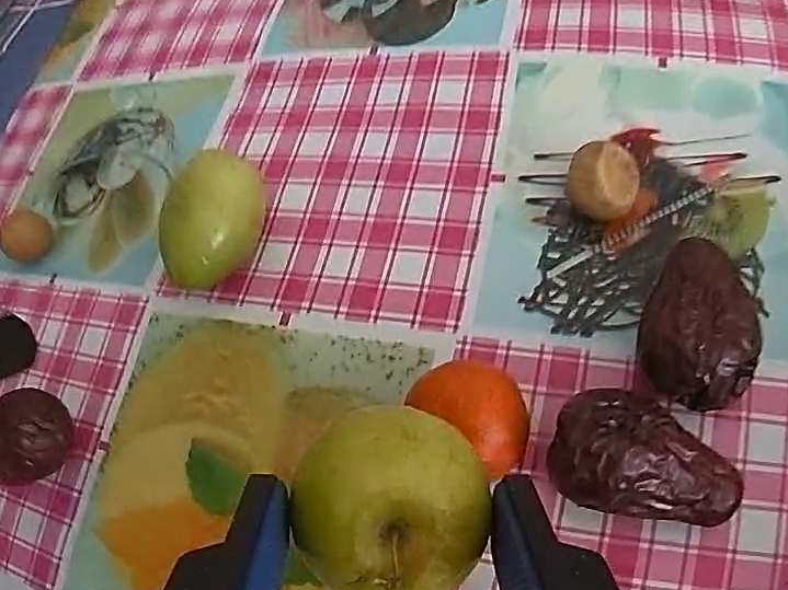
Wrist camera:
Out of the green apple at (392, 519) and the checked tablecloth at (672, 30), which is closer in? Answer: green apple
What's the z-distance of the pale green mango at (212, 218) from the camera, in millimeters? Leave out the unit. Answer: 224
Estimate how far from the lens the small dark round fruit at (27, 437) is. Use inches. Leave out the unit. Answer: 8.2
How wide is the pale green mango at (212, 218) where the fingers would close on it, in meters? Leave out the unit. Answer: 0.038
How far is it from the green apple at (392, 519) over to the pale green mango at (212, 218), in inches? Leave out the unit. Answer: 5.8
